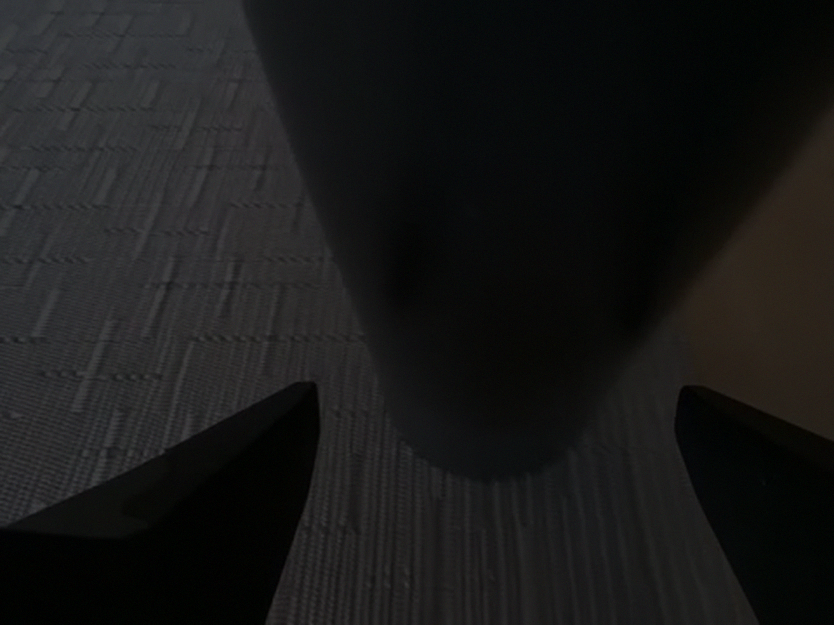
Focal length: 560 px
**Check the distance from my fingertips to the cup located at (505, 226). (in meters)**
About 0.052 metres

